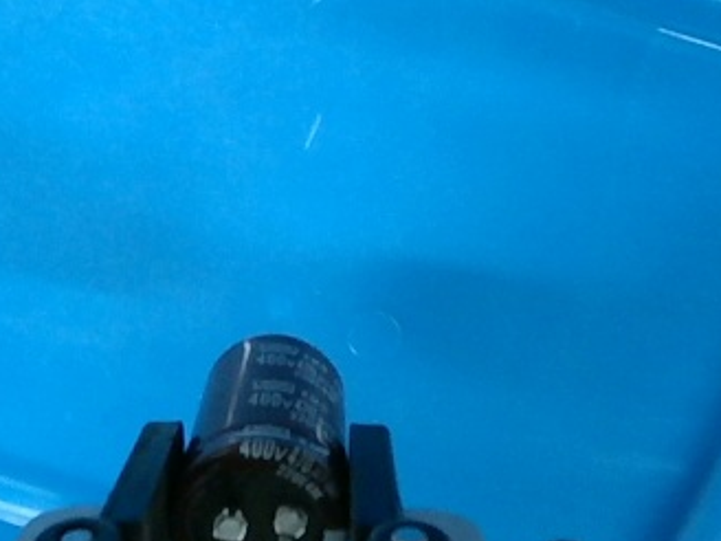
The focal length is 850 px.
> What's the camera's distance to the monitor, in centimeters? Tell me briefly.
This photo doesn't show any monitor.
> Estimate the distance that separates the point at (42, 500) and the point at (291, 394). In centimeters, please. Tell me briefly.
The distance is about 17.4 centimeters.
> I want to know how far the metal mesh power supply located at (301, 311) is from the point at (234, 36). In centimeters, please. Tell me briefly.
I can't find the metal mesh power supply in this picture.
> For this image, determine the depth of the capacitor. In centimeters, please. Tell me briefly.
Roughly 13.6 centimeters from the viewpoint.
